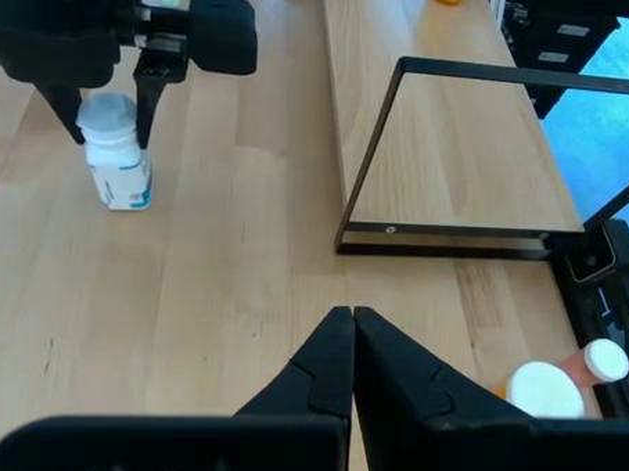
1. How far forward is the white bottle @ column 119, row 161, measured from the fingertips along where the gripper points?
About 216 millimeters
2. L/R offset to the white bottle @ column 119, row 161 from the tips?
143 millimeters to the left
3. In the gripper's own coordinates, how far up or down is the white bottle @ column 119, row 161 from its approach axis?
10 millimeters up
